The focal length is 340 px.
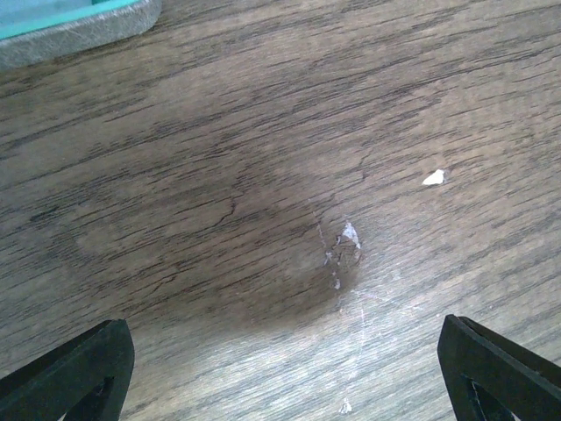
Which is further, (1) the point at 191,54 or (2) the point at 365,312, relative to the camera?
(2) the point at 365,312

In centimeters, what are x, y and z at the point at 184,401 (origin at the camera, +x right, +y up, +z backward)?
(-3.3, -6.1, -11.1)

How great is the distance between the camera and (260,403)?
4.62 inches

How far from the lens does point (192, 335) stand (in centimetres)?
11.0

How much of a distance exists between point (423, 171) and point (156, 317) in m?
0.10

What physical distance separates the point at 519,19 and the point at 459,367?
4.81 inches

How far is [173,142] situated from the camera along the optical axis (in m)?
0.10

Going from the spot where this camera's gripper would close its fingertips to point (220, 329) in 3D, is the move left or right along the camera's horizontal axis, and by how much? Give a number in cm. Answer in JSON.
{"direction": "left", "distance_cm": 2.1}

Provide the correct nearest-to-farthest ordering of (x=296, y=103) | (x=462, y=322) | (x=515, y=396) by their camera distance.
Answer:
(x=515, y=396)
(x=462, y=322)
(x=296, y=103)

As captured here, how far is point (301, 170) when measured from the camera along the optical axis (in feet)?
0.36

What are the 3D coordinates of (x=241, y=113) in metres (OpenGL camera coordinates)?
(-0.013, 0.031, -0.105)

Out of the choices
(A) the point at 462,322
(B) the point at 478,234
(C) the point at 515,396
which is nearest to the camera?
(C) the point at 515,396

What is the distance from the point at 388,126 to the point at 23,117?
0.11 metres

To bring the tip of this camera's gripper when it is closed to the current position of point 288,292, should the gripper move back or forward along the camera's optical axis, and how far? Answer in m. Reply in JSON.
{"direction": "forward", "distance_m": 0.020}

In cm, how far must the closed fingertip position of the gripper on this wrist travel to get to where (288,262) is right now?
2.6

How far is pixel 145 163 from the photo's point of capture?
3.97 inches

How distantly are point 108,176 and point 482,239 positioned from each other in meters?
0.13

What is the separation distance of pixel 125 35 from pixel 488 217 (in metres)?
0.14

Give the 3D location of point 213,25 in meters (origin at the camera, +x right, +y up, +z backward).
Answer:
(-0.021, 0.055, -0.101)

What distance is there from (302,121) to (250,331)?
2.78 inches

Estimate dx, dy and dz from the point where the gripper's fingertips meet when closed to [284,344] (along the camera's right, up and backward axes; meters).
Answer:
(0.000, -0.010, -0.022)

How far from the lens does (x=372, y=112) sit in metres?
0.11

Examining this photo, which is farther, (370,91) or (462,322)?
(370,91)

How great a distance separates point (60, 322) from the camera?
100mm

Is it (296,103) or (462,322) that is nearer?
(462,322)

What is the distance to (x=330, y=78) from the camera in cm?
11.0

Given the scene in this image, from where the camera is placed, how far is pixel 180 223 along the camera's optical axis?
0.10 m
